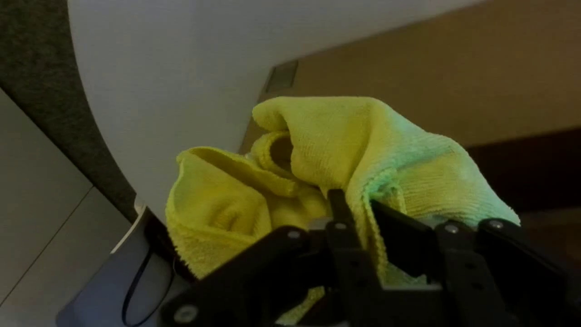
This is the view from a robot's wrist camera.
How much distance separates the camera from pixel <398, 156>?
Roughly 0.146 meters.
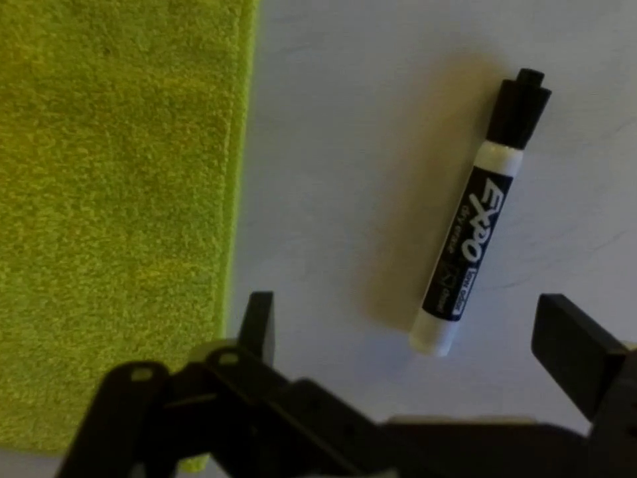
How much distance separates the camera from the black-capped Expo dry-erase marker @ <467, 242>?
Roughly 0.203 meters.
